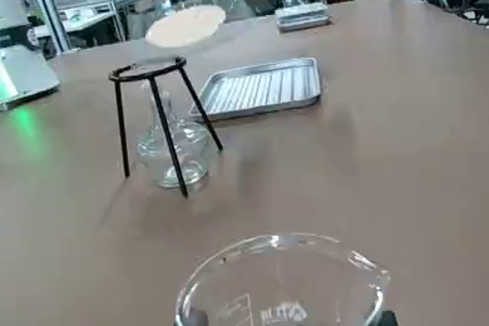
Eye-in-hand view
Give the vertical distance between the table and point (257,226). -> ~0.0 cm.
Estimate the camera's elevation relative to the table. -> ~22.0 cm.
